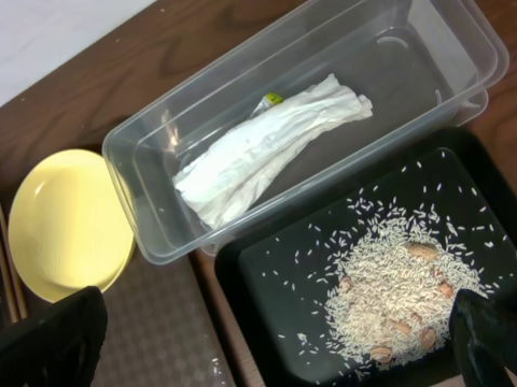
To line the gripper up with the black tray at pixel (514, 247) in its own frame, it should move 21.5 cm right and 10.4 cm down.
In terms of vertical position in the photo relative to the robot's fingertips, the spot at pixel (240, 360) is further down.
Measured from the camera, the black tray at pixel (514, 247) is 31.2 cm away.
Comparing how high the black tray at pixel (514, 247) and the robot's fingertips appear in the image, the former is higher.
